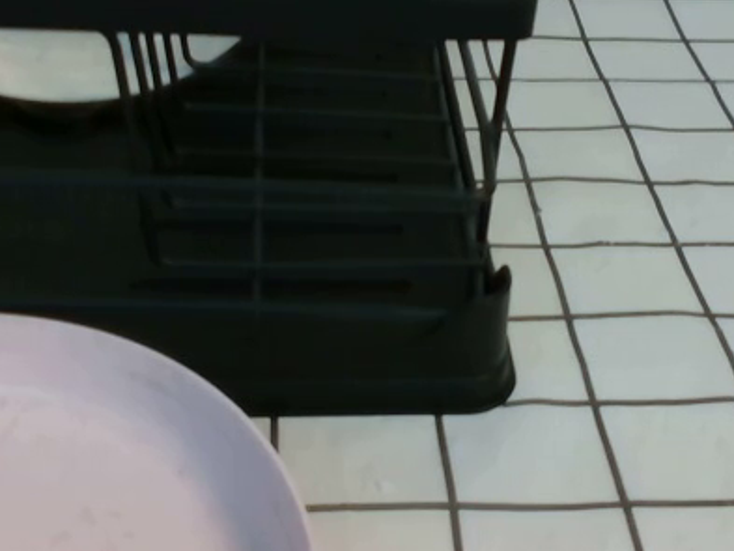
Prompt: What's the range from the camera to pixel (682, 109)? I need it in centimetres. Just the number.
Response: 48.8

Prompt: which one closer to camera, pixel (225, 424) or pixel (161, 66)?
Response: pixel (225, 424)

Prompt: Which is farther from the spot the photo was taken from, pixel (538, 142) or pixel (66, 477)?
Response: pixel (538, 142)

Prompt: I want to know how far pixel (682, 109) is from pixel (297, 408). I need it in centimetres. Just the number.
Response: 24.3

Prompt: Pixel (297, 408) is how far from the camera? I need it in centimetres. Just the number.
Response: 34.1

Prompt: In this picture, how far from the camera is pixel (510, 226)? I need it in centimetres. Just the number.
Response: 42.1

